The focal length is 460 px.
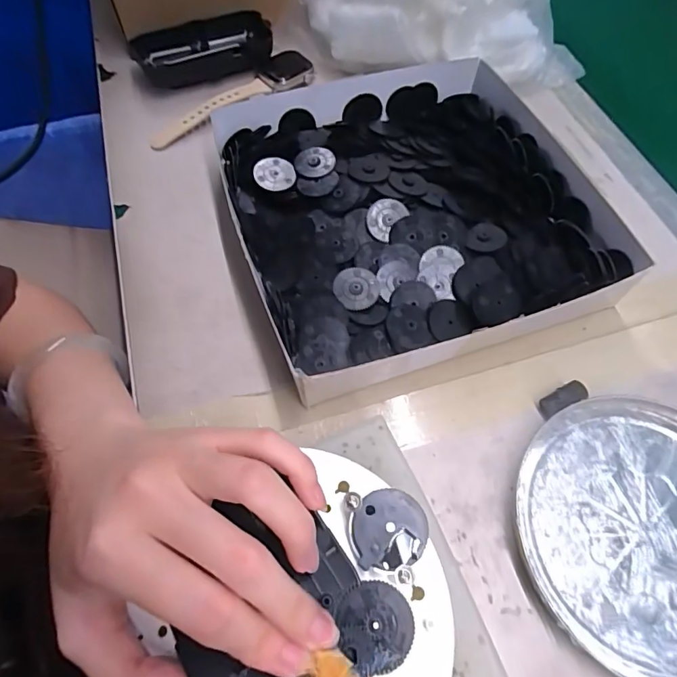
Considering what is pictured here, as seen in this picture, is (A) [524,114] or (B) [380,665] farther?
(A) [524,114]

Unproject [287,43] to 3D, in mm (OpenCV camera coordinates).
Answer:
(-43, -251, 392)

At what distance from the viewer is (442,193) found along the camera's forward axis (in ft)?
0.984

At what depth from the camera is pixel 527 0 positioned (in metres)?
0.349

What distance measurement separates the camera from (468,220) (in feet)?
0.949

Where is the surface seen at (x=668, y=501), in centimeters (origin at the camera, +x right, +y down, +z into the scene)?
(16.5, 8.1, 23.0)

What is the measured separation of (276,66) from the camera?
379 mm

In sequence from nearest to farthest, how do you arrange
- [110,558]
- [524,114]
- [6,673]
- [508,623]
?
[110,558], [508,623], [6,673], [524,114]

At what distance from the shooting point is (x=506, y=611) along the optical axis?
20.8 centimetres

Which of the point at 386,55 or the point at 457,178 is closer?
the point at 457,178

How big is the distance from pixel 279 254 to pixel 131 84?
24.0 cm

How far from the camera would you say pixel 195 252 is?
0.974 ft

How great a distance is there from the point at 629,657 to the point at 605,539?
47 mm

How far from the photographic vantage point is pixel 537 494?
231 mm

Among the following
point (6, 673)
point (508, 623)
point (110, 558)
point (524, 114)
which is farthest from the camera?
point (524, 114)

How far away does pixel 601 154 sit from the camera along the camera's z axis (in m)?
0.349

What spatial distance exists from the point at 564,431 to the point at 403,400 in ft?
0.285

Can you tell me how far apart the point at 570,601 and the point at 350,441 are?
12.2 cm

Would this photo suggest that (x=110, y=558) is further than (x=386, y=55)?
No

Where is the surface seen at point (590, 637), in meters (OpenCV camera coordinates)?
(0.110, 0.131, 0.201)

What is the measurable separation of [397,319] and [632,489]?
0.147 meters

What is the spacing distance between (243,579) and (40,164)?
0.741 meters

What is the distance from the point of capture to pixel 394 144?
0.318m
